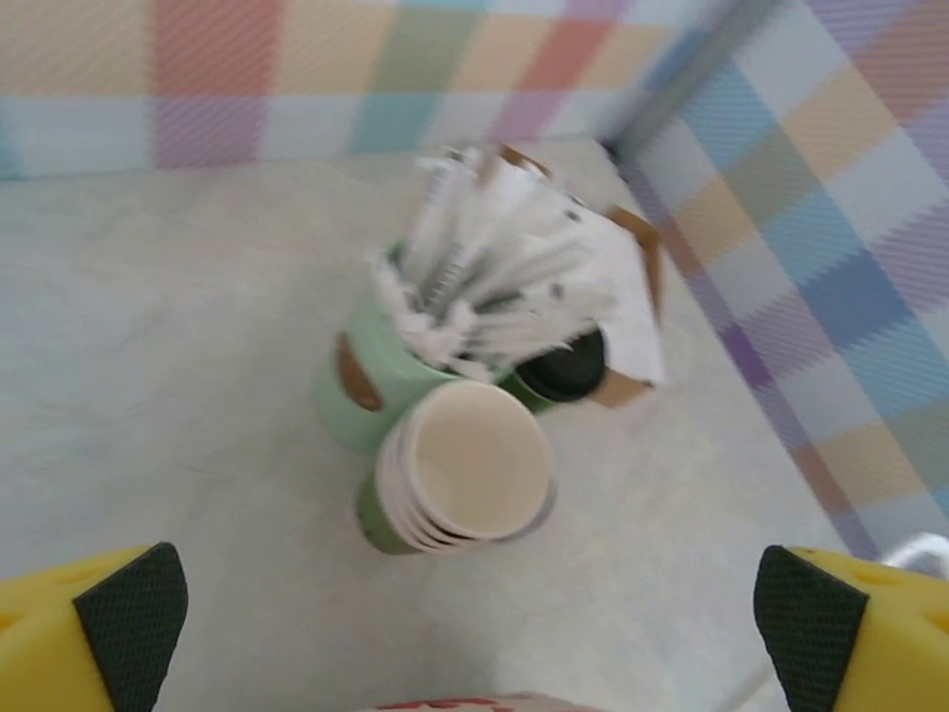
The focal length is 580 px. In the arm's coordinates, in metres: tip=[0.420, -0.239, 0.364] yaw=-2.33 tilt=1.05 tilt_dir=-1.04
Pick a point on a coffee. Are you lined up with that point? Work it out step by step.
Coffee: at (567, 371)
Spot straight below the gripper: (228, 666)
Offset right in the picture ~ 0.182 m
Offset up in the picture ~ 0.186 m
Picture right, in the arm's axes = (cos(yaw), sin(yaw)) = (cos(-2.33), sin(-2.33)) = (-0.688, -0.725)
Picture up, in the arm's axes = (-sin(yaw), cos(yaw)) = (0.725, -0.688)
Move = offset right * picture right + offset up * picture up = 0.182 * (-0.688, -0.725) + 0.186 * (0.725, -0.688) = (0.010, -0.260) m
New position = tip + move = (0.420, -0.239) + (0.010, -0.260) = (0.430, -0.499) m
Distance to move = sqrt(0.010**2 + (-0.260)**2) = 0.260 m
Lined up (within 0.02 m)? 0.260 >= 0.02, so no
